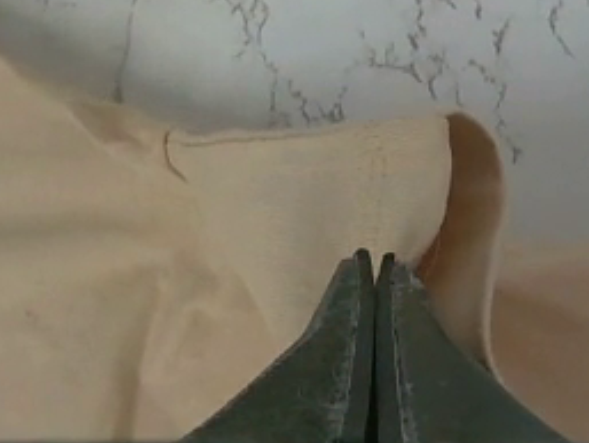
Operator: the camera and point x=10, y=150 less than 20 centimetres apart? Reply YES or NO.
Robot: NO.
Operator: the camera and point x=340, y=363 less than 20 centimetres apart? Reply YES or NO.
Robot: YES.
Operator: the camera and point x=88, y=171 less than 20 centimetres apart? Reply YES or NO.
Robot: NO.
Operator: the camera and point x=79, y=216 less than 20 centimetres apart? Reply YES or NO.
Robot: NO.
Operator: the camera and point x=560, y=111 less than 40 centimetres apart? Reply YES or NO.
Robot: YES.
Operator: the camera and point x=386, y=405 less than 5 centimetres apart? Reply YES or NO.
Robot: NO.
